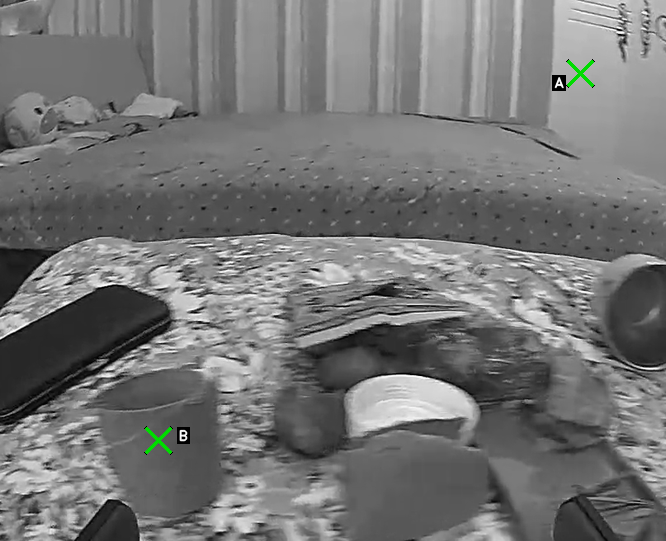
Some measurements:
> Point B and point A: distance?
approx. 96.6 inches
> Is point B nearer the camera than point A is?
yes
